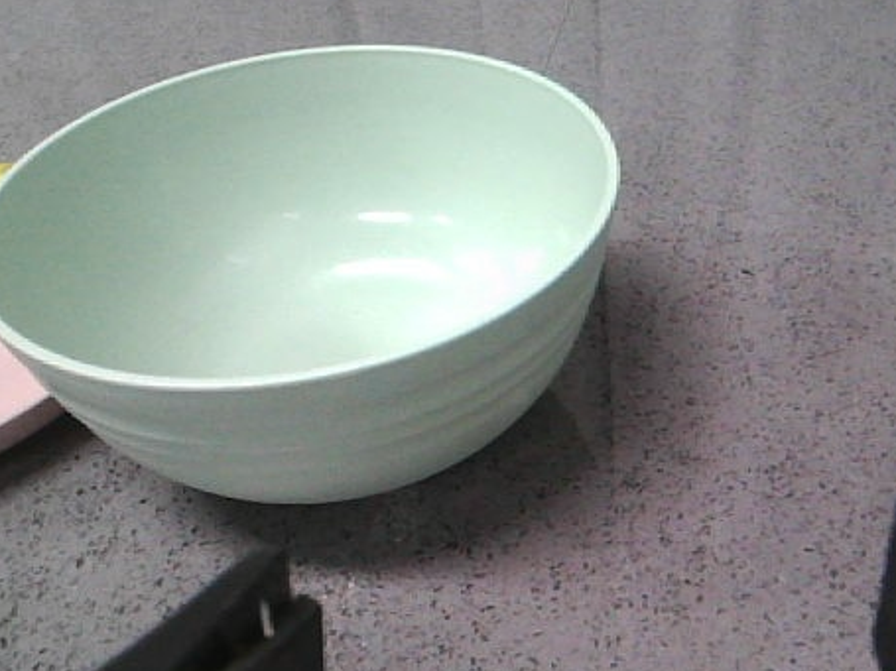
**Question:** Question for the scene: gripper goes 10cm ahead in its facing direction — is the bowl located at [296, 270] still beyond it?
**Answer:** Yes.

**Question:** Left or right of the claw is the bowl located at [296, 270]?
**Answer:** Left.

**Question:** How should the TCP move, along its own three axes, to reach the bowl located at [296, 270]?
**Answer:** Left by 11.7cm; down by 3.9cm; forward by 28.1cm.

